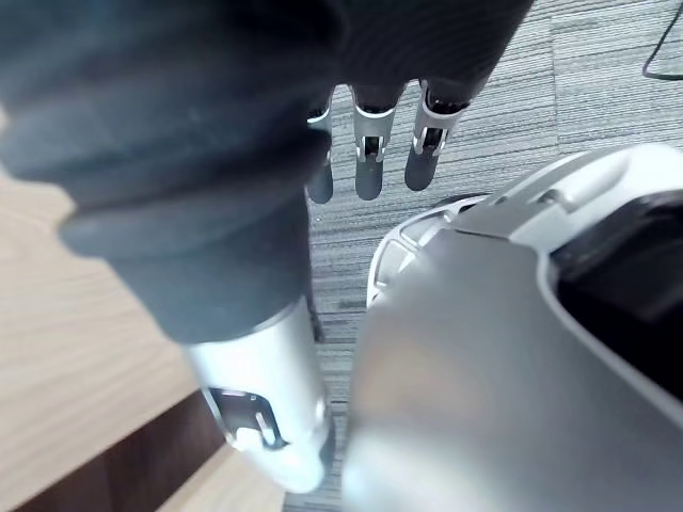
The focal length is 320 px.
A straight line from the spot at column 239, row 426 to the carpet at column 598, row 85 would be 668 mm long.
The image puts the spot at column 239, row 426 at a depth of 69 mm.
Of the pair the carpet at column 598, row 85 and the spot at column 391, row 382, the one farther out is the carpet at column 598, row 85.
